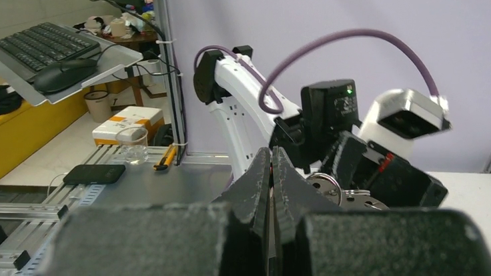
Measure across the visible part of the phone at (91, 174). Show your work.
True size: about 15.9 cm
Endpoints: (67, 174), (121, 174)
Apparent size = 121 - 67 = 54 px
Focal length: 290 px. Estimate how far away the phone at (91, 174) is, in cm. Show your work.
Depth = focal length * true size / apparent size = 290 * 15.9 / 54 = 85.4 cm
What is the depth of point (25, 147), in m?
2.135
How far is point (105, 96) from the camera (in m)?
2.723
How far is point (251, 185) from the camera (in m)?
0.093
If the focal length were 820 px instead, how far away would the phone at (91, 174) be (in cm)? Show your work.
Depth = focal length * true size / apparent size = 820 * 15.9 / 54 = 241.4 cm
